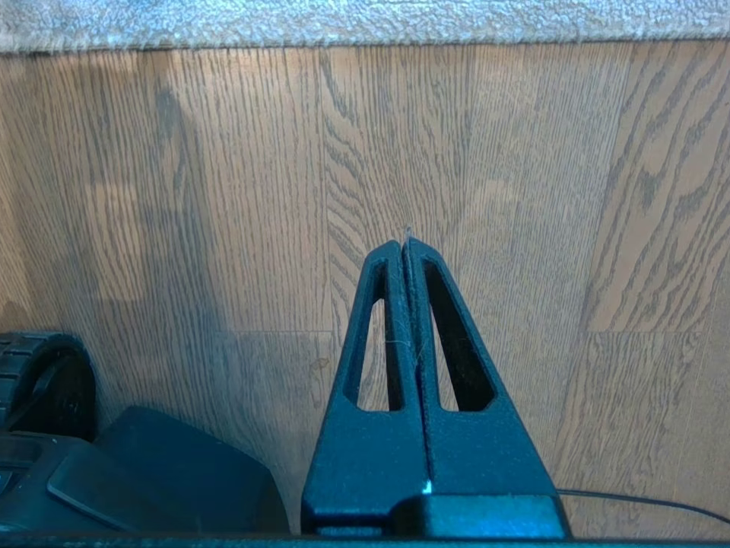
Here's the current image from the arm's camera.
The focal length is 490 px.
the floor at pixel (560, 228) camera depth ... 44.8 centimetres
distance point (233, 491) to the floor at pixel (560, 228) ... 41.4 centimetres
closer: point (722, 426) or point (360, 102) ... Point (360, 102)
point (233, 491) camera depth ... 50.2 centimetres
point (192, 92) distance from viewpoint ... 41.5 centimetres
